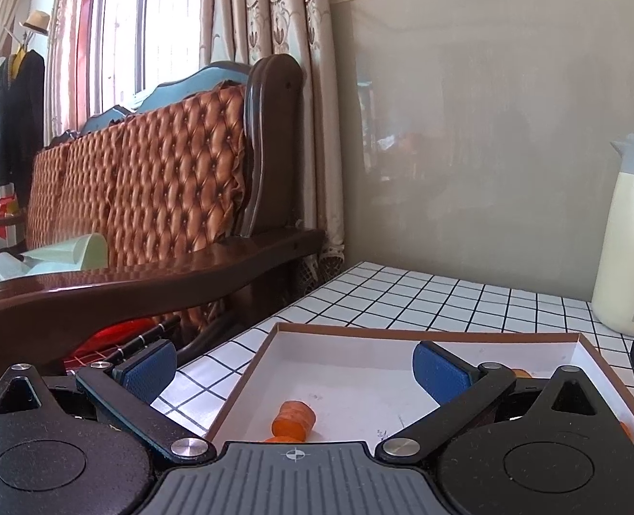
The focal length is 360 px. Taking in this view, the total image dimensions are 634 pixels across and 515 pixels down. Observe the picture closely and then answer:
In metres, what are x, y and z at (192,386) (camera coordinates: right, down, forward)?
(-0.118, 0.125, 0.316)

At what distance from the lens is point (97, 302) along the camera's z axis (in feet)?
1.01

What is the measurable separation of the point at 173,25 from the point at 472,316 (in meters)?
1.33

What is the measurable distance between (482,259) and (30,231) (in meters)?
1.77

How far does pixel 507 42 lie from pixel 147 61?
125.9cm

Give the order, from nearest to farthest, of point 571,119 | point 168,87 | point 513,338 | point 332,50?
point 513,338 < point 571,119 < point 332,50 < point 168,87

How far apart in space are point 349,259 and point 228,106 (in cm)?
38.0

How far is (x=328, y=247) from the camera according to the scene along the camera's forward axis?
702 millimetres

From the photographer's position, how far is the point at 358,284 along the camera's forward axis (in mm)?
573

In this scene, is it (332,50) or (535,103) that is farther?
(332,50)

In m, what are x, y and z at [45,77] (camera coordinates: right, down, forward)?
(-1.414, -0.958, 1.321)

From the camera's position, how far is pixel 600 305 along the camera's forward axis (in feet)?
1.27

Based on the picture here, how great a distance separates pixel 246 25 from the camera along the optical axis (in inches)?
24.91

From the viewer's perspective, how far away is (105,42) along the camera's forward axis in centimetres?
137.0

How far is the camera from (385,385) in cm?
31.6

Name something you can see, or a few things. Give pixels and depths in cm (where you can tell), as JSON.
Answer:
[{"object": "shallow brown-rimmed box", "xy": [417, 333]}, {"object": "checked tablecloth", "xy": [417, 289], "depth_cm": 54.8}]

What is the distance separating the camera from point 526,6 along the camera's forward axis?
416 millimetres
